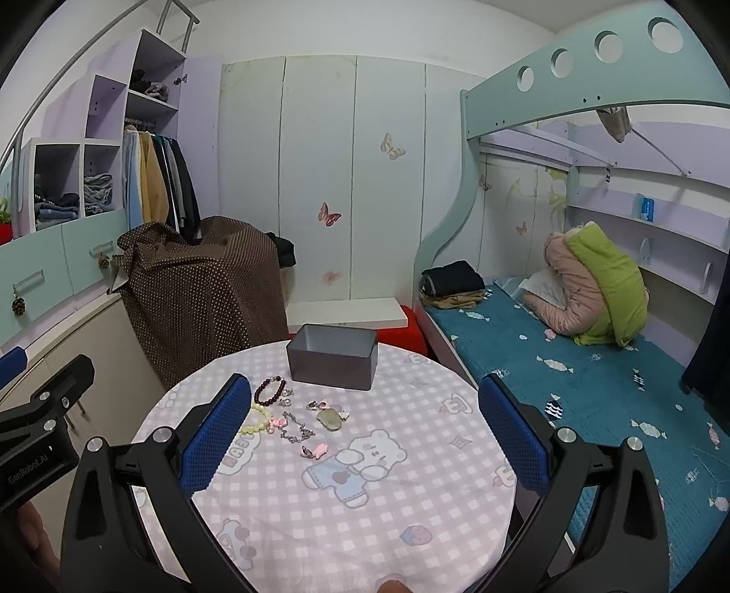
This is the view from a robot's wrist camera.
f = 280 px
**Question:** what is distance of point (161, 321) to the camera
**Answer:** About 0.803 m from the camera.

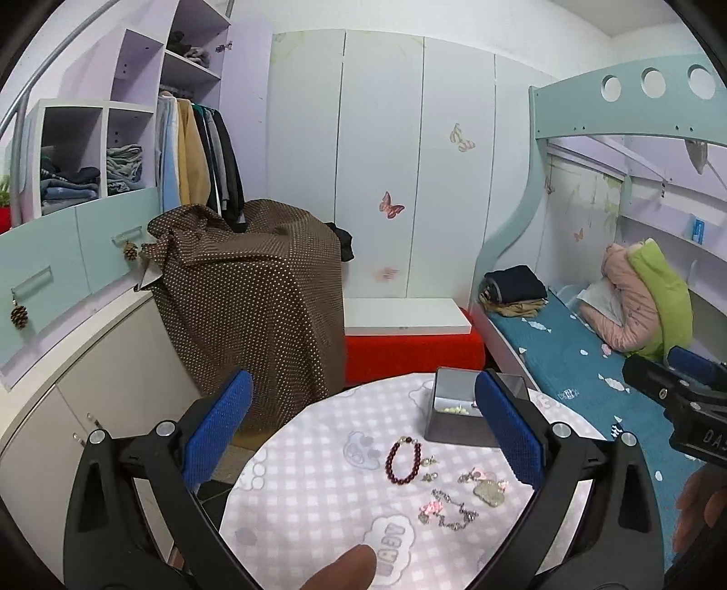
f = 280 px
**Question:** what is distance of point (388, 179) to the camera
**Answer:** About 1.272 m from the camera.

